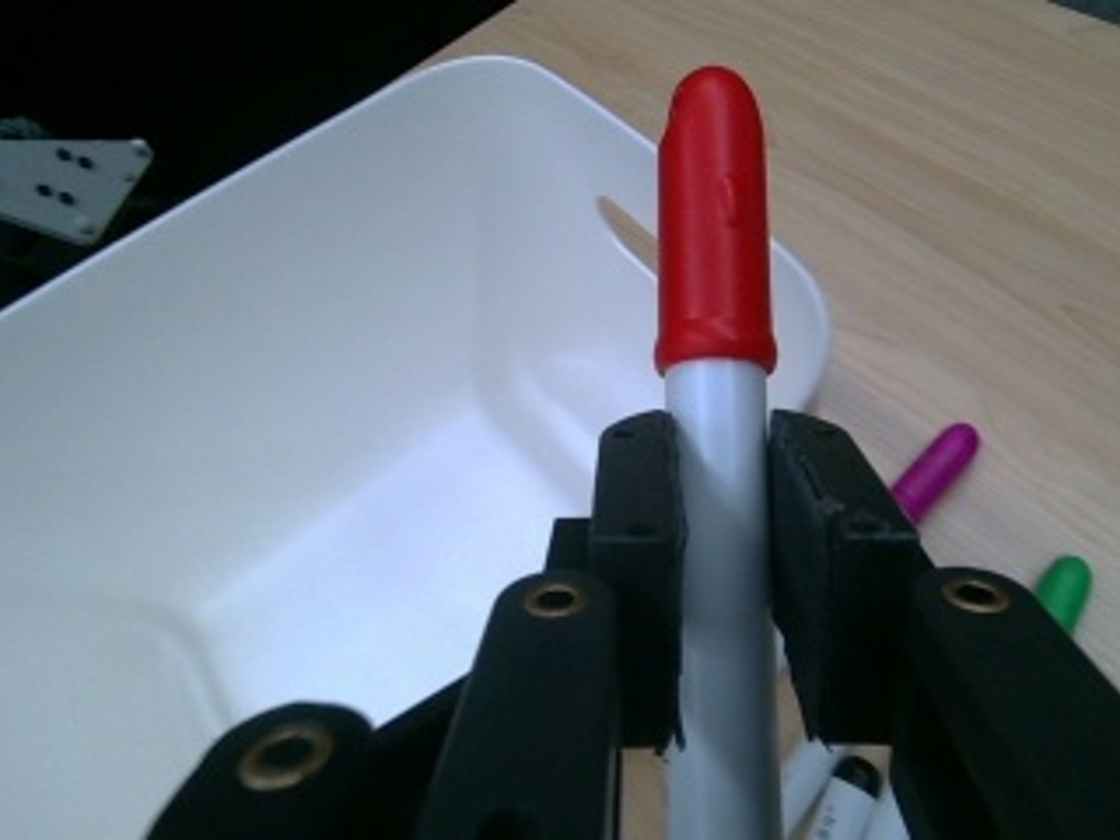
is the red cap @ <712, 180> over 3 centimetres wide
no
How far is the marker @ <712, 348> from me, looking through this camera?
About 10.0 centimetres.
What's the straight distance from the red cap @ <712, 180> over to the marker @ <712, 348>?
Close to 2.7 centimetres.
